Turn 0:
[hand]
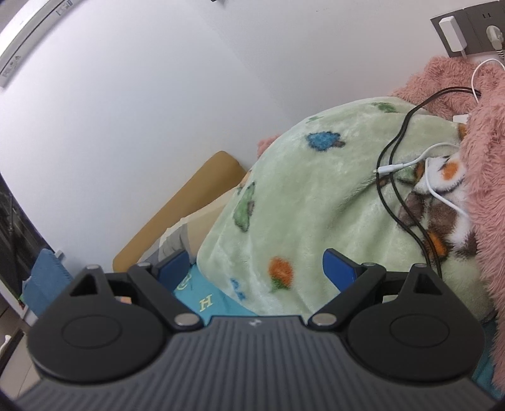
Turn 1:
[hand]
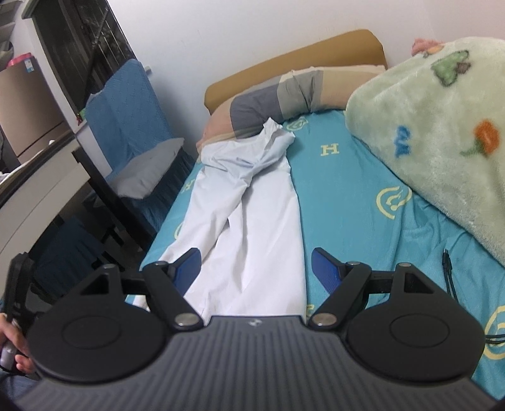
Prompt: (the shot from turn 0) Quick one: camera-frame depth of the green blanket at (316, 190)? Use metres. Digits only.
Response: 0.282

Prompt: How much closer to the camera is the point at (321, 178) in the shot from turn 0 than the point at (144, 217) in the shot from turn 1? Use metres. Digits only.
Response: 0.653

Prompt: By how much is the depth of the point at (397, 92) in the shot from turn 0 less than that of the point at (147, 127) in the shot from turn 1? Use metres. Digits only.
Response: 0.720

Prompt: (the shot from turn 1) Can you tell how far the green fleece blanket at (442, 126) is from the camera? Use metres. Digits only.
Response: 0.238

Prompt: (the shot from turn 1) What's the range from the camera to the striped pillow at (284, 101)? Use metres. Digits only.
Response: 0.676

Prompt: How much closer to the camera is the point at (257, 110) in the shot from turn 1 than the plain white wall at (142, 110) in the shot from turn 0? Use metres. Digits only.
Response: 0.322

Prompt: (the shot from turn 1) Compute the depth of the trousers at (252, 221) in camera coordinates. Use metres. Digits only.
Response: 0.397

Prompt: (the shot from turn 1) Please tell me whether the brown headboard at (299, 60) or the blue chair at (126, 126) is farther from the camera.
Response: blue chair

